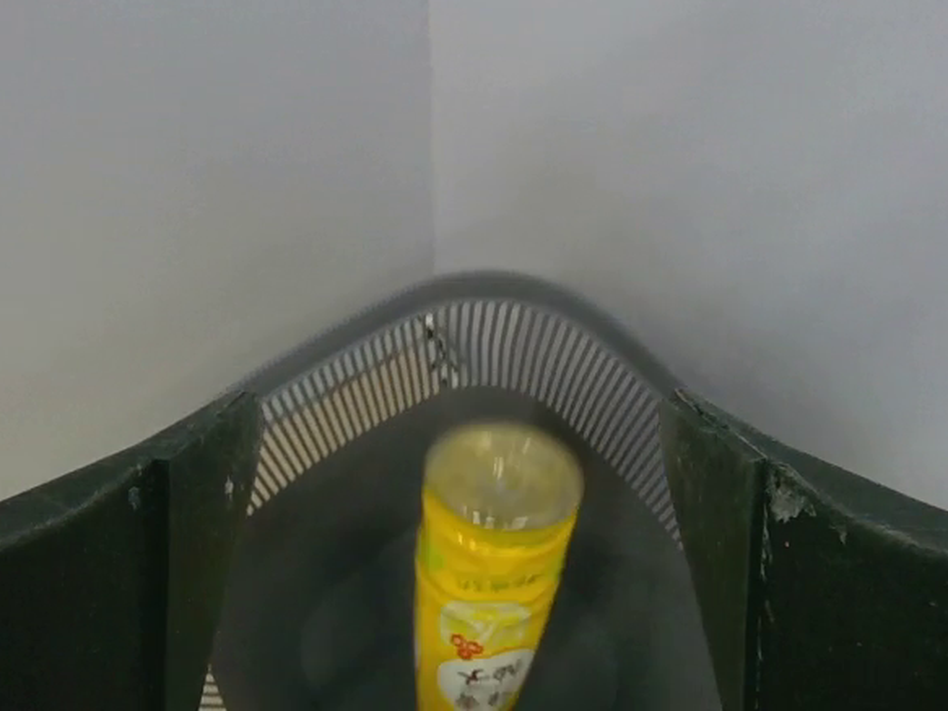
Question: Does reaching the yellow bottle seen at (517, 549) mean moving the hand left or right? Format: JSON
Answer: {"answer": "right"}

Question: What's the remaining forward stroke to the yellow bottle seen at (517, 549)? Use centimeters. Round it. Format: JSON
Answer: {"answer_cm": 3}

